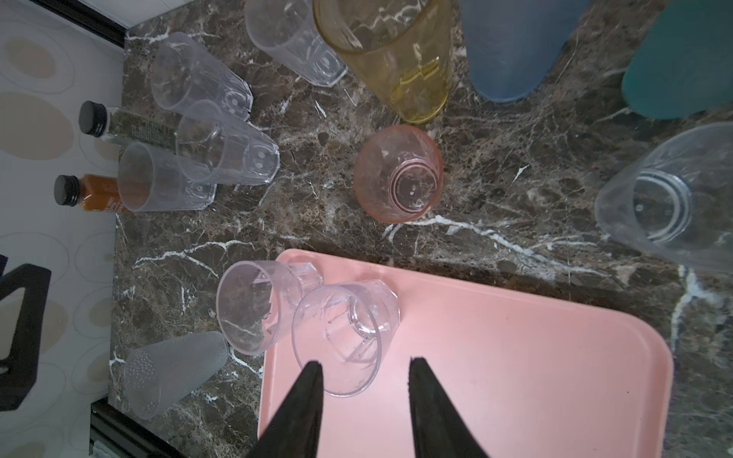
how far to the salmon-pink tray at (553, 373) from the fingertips Roughly 8.7 inches.
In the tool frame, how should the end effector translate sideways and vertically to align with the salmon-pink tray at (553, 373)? Right: 6.5 inches, then down: 4.7 inches.
